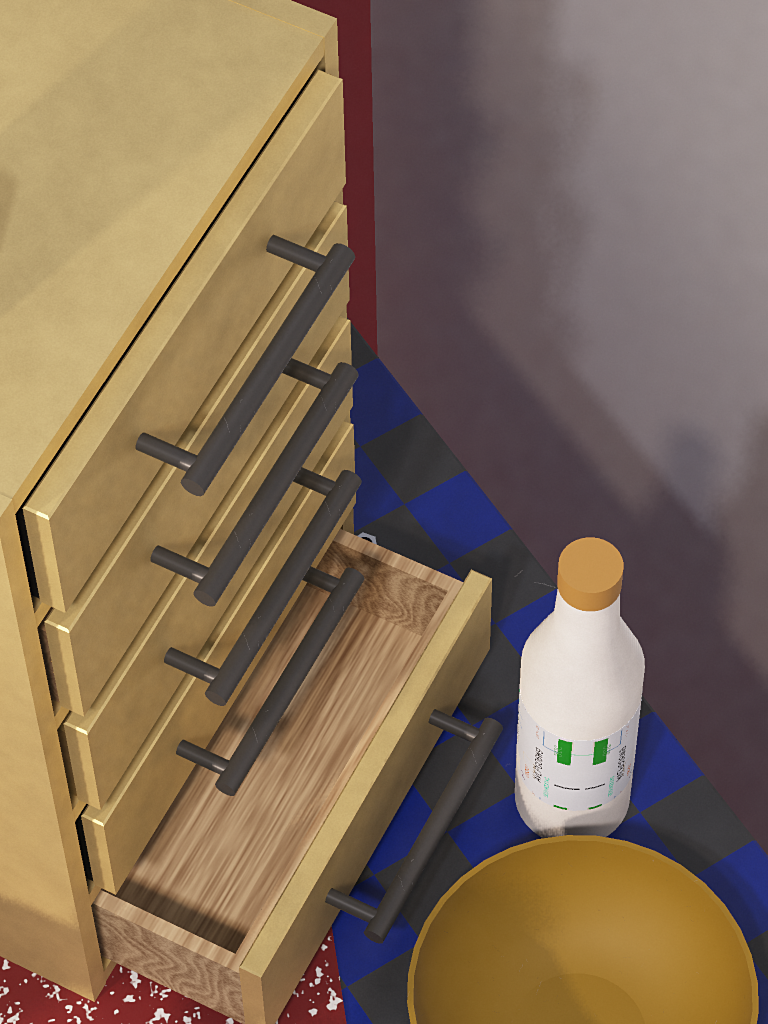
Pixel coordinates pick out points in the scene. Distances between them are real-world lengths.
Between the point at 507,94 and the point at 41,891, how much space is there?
2.600ft

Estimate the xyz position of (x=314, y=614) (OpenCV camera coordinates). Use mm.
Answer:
(-37, 54, 1799)

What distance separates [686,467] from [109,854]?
772 mm

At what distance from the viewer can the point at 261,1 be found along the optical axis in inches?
56.95

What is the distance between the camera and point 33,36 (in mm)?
1438

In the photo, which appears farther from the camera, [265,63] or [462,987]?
[462,987]

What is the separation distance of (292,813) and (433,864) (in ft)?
0.253

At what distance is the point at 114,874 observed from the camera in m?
1.601

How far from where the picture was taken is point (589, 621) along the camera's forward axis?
157.9cm

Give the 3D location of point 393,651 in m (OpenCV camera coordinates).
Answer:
(0.005, 0.074, 1.787)

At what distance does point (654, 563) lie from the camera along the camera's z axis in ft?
7.852

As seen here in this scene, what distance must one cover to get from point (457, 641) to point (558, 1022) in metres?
0.197

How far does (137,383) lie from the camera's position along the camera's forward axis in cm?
136.1

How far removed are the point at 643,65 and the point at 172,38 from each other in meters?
0.622

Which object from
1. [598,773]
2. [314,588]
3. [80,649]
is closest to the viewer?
[80,649]

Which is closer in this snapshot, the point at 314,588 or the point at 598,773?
the point at 598,773

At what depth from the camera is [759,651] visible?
2298mm

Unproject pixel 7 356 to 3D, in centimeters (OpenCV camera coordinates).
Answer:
(-15.0, -6.2, 135.1)

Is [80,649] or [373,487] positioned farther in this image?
[373,487]

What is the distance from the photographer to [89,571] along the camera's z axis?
1.396m

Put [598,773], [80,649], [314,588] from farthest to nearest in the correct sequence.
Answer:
[314,588]
[598,773]
[80,649]

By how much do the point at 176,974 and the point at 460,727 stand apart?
19.1cm

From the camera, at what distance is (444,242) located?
96.57 inches
